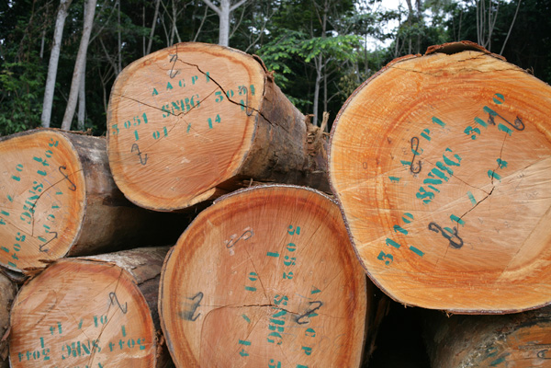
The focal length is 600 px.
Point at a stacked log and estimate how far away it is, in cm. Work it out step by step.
Pixel: (205, 128)
Edges: (107, 119), (322, 141)
Apparent span = √((322 - 107)² + (141 - 119)²) = 216 px
Physical span ≈ 120.0 cm
Distance from the camera = focal length · physical span / apparent span = 600 · 120.0 / 216 = 333.3 cm
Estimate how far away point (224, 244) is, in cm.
301.4
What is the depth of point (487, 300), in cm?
253.3
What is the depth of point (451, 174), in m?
2.656
